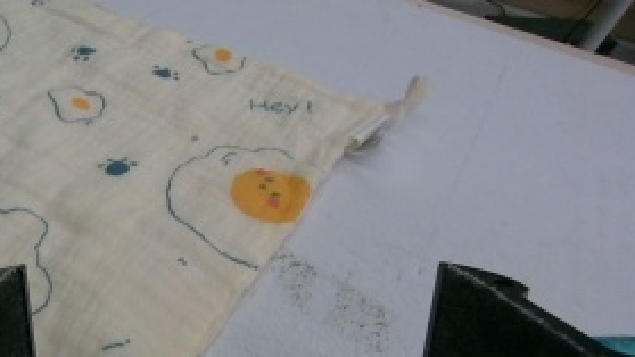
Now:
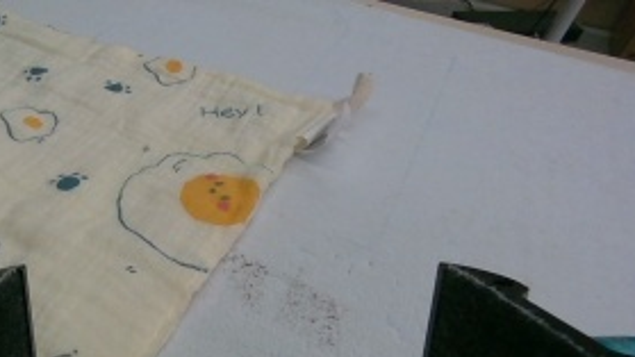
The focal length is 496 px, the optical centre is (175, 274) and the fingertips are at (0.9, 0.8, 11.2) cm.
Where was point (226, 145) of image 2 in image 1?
[276, 140]
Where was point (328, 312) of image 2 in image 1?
[377, 318]
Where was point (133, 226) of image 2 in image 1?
[183, 217]
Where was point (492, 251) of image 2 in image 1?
[543, 267]
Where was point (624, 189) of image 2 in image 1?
out of view
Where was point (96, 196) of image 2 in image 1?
[146, 184]
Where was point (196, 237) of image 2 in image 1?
[247, 233]
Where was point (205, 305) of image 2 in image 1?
[255, 303]
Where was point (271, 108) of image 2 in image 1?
[322, 105]
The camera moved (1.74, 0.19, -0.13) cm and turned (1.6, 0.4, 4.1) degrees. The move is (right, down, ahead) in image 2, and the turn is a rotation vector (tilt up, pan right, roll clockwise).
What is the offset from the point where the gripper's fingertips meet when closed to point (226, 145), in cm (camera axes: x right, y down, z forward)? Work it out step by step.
Same point in image 1: (276, 140)
Lens distortion: small
With the camera's turn undone = (276, 140) rotated by (-1.6, -0.4, -4.1) degrees = (262, 148)
Parallax in x = 262 - 226 = 36 px
Pixels from centre = 262 - 175 = 87 px
Depth = (focal length * move right - pixels from centre * move ahead) / parallax = (496 * 1.74 - 87 * (-0.13)) / 36 = (863.04 - (-11.31)) / 36 = 874.35 / 36 = 24.3 cm
Right of the camera = (x - centre x) * depth / focal length = (226 - 175) * 24.3 / 496 = 2.5 cm
Down from the camera = (y - centre y) * depth / focal length = (145 - 274) * 24.3 / 496 = -6.3 cm
Offset = (right, down, depth) - fingertips = (2.5, -6.3, 24.3) - (0.9, 0.8, 11.2) = (1.6, -7.1, 13.1) cm
Between the fingers? no
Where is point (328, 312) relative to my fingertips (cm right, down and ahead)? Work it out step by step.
Same point in image 1: (377, 318)
Lens distortion: small
With the camera's turn undone = (377, 318) rotated by (-1.6, -0.4, -4.1) degrees = (377, 317)
Parallax in x = 377 - 328 = 49 px
Pixels from centre = 377 - 175 = 202 px
Depth = (focal length * move right - pixels from centre * move ahead) / parallax = (496 * 1.74 - 202 * (-0.13)) / 49 = (863.04 - (-26.26)) / 49 = 889.3 / 49 = 18.1 cm
Right of the camera = (x - centre x) * depth / focal length = (328 - 175) * 18.1 / 496 = 5.6 cm
Down from the camera = (y - centre y) * depth / focal length = (312 - 274) * 18.1 / 496 = 1.4 cm
Offset = (right, down, depth) - fingertips = (5.6, 1.4, 18.1) - (0.9, 0.8, 11.2) = (4.7, 0.6, 6.9) cm
Between the fingers? no
